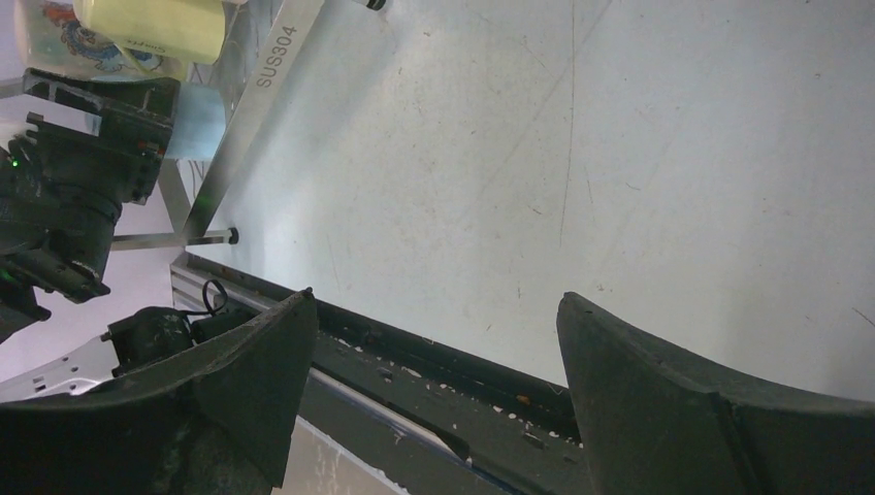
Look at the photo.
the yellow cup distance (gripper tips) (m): 0.442
